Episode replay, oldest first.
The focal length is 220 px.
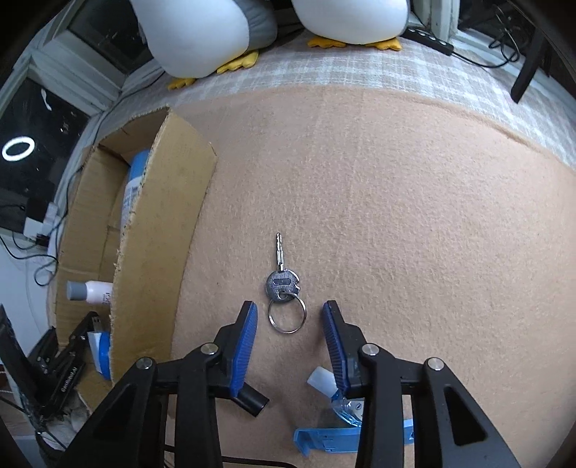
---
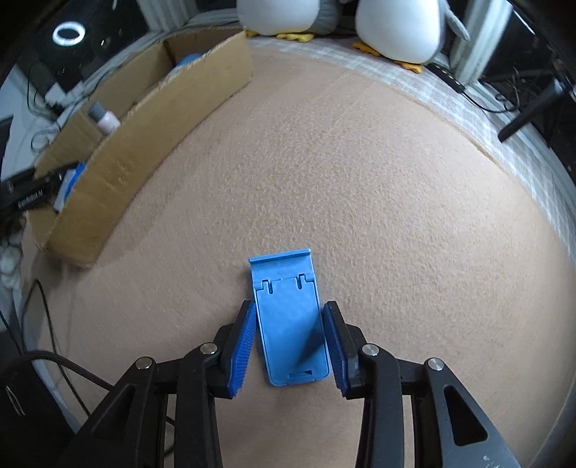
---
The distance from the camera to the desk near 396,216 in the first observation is 123mm.
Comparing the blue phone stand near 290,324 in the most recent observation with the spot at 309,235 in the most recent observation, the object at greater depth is the spot at 309,235 in the most recent observation.
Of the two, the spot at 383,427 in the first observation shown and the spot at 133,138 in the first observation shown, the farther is the spot at 133,138 in the first observation shown.
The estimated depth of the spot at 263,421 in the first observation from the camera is 123mm.
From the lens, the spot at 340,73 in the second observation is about 188mm away.
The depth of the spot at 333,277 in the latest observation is 133mm.
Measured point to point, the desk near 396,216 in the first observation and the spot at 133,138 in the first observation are 231mm apart.
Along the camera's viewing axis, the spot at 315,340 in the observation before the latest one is 125mm out.
